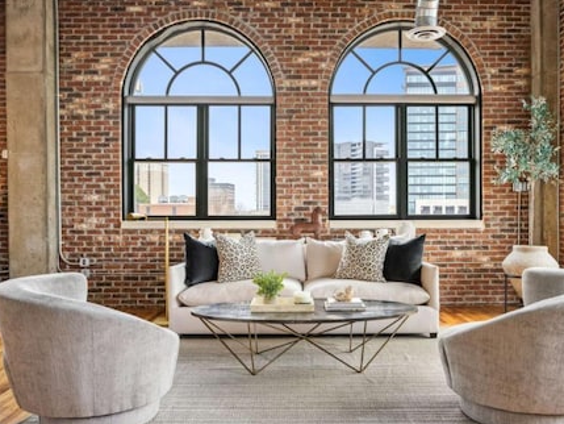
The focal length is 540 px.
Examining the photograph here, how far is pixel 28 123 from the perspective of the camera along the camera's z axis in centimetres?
615

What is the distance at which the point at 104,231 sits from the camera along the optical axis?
253 inches

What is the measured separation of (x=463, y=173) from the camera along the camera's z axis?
6.49m

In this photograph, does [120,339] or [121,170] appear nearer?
[120,339]

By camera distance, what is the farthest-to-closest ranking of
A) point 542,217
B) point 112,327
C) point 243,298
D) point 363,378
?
1. point 542,217
2. point 243,298
3. point 363,378
4. point 112,327

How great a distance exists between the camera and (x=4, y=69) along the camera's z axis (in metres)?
6.55

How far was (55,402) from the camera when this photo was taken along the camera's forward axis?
2611 mm

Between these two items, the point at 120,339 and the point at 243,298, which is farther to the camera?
the point at 243,298

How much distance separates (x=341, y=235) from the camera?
634 centimetres

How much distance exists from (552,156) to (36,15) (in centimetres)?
600

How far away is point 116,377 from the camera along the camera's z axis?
2.61 meters

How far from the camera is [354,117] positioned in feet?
21.3

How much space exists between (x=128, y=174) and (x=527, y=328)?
5.16 m

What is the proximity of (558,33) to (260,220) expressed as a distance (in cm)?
400

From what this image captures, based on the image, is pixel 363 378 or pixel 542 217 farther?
pixel 542 217

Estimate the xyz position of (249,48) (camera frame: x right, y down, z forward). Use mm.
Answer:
(-388, -1953, 6477)

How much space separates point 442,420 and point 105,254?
4.65 m

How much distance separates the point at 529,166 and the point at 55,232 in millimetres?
5326

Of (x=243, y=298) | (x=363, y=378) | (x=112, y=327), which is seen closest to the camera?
(x=112, y=327)

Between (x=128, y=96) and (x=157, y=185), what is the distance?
1091 mm

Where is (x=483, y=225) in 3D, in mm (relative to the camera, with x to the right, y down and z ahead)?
(2366, 162, 6264)

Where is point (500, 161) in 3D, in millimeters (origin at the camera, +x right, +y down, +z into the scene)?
(2558, -593, 6238)

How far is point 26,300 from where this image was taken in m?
2.54
